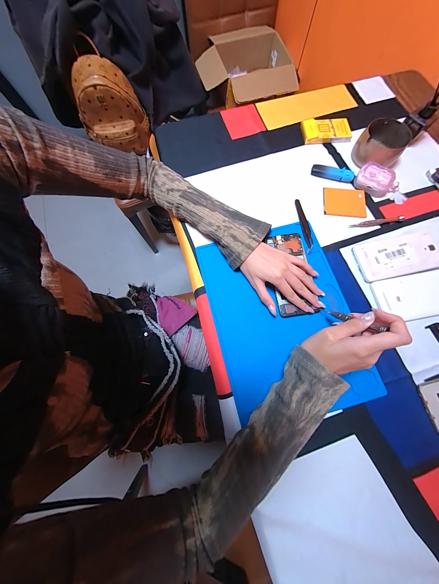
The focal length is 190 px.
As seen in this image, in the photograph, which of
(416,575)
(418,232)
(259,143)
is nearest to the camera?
(416,575)

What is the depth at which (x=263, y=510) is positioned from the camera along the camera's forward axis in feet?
0.834

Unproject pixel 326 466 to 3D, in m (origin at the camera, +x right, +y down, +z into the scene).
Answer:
(0.151, 0.246, 0.269)

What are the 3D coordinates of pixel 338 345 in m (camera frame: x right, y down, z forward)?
(0.142, 0.063, 0.227)

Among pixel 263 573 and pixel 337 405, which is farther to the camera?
pixel 263 573

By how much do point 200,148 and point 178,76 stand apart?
2.187ft

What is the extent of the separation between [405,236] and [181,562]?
22.03 inches

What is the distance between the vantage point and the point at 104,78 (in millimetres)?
592

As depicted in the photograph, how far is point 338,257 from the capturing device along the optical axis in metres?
0.356

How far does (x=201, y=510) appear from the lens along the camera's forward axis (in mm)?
227

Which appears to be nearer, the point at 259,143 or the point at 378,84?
the point at 259,143

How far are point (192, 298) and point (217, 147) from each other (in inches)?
17.09

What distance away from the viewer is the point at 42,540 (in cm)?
14.8

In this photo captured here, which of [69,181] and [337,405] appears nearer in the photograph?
[69,181]

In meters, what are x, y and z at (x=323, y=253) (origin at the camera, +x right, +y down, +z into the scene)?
(0.195, -0.072, 0.357)

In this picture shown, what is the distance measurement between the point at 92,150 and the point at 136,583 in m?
0.476

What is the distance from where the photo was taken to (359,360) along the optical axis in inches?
8.51

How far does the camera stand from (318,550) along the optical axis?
0.789 ft

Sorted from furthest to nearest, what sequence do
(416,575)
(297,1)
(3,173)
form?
(297,1) > (416,575) > (3,173)

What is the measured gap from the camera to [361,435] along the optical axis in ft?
0.919

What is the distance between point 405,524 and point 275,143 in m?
0.678

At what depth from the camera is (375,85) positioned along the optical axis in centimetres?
47.8

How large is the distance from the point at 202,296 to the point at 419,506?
0.421 metres
